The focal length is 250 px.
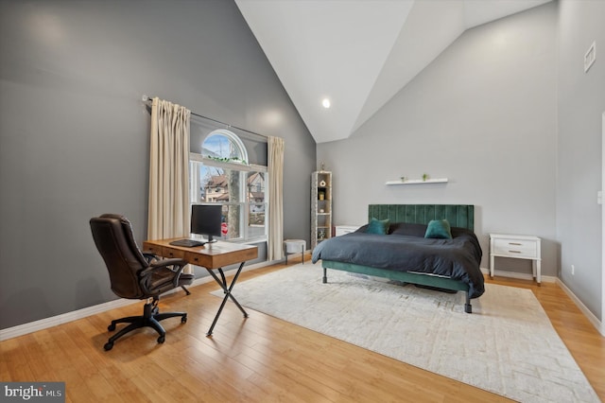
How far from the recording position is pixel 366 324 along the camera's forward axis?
2545 mm

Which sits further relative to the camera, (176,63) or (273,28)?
(273,28)

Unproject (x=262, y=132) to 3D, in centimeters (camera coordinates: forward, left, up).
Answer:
(487, 77, 132)

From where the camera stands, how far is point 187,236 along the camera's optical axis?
11.8 feet

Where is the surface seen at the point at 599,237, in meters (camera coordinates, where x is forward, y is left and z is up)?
(2.44, -2.86, -0.35)

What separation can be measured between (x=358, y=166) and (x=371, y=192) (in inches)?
26.3

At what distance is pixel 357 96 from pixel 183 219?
12.4ft

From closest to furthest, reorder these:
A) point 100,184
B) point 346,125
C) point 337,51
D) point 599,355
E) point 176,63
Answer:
point 599,355
point 100,184
point 176,63
point 337,51
point 346,125

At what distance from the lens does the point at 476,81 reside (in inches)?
173

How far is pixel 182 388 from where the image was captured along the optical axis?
167cm

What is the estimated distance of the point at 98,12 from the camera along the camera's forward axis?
9.14 ft

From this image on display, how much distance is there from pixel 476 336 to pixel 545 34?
185 inches

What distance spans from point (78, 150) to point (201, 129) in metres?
1.56

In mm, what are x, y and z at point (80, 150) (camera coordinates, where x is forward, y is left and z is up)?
(2678, 2340, 534)

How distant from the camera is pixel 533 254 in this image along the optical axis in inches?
146

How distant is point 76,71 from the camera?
2641 millimetres

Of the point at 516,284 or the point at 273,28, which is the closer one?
the point at 516,284

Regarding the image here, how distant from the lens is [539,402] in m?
1.53

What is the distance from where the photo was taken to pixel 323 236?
594cm

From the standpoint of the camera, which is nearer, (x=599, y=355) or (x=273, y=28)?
(x=599, y=355)

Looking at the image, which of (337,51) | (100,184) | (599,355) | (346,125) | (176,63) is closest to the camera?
(599,355)

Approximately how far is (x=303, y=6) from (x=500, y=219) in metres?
4.68

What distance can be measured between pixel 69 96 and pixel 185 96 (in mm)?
1317
